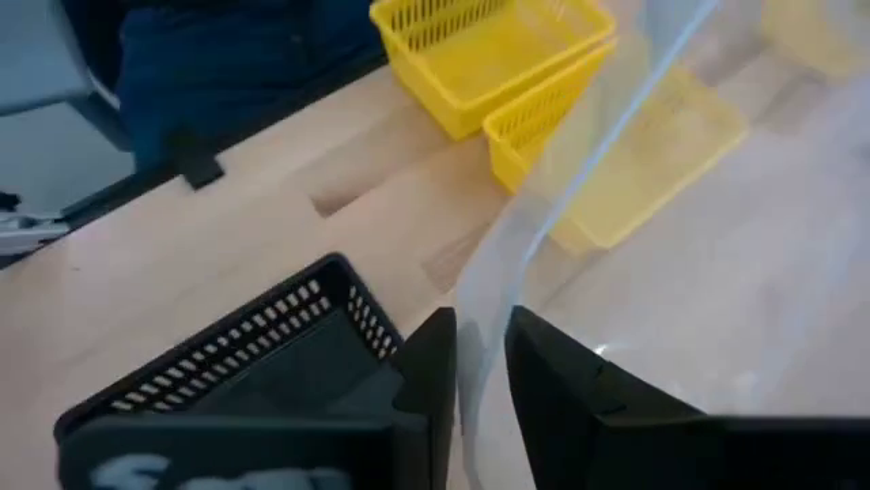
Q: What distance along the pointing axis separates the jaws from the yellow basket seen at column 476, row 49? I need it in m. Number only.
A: 0.305
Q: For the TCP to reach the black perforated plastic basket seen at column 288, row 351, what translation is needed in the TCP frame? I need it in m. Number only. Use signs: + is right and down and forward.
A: (-0.102, +0.099, +0.134)
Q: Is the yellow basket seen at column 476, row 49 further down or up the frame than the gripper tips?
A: up
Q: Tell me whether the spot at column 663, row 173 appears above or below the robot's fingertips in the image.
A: above
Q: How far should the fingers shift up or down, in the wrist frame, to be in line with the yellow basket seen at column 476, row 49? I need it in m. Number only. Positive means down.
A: -0.082
